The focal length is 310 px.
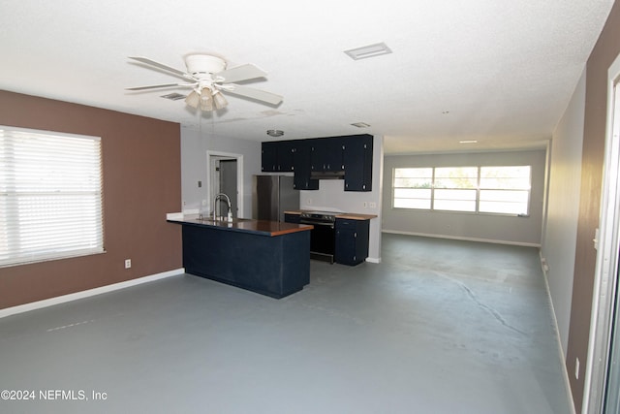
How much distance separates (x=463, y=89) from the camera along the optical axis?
3115 mm

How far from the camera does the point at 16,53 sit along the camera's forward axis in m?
2.40

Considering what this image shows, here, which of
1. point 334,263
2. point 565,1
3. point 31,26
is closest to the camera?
point 565,1

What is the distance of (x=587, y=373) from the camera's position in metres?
1.76

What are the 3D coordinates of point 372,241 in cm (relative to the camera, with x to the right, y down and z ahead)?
(124, 69, 620)

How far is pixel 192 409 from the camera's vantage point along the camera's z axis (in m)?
2.08

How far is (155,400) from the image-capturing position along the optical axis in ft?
7.10

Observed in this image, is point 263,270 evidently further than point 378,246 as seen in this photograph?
No

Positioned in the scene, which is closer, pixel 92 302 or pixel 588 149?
pixel 588 149

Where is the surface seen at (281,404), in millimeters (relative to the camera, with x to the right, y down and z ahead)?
(-197, 1361, 2152)

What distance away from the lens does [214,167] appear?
6.73 metres

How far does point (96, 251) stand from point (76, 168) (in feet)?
3.67

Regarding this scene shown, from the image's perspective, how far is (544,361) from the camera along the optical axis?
8.98 ft

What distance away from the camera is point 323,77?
111 inches

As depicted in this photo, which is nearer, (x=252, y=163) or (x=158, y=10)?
(x=158, y=10)

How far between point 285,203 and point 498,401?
205 inches

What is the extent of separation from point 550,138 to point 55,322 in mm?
8220

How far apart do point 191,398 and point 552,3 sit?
325 centimetres

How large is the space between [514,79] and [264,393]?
131 inches

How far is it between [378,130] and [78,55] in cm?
430

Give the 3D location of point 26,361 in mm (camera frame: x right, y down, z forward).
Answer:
(-2384, 1296, 2631)

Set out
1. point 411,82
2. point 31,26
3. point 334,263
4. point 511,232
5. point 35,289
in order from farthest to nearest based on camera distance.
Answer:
point 511,232, point 334,263, point 35,289, point 411,82, point 31,26

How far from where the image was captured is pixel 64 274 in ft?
12.9
